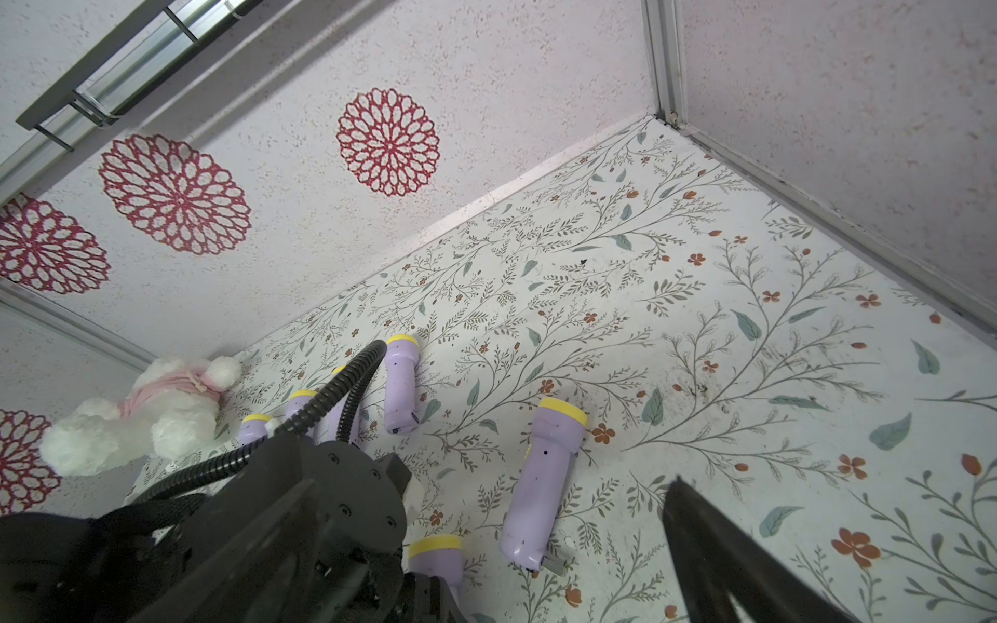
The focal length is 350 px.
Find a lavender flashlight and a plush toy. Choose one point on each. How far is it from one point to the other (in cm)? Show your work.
Lavender flashlight: at (558, 420), depth ≈ 29.8 cm
Plush toy: at (161, 422), depth ≈ 50.8 cm
Gap across the image ≈ 54.7 cm
Depth gap = 50.8 - 29.8 = 21.0 cm
Distance = √(gap across the image² + depth gap²) = √(54.7² + 21.0²) = 58.6 cm
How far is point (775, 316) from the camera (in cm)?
31.0
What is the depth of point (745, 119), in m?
0.47
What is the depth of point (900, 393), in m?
0.24
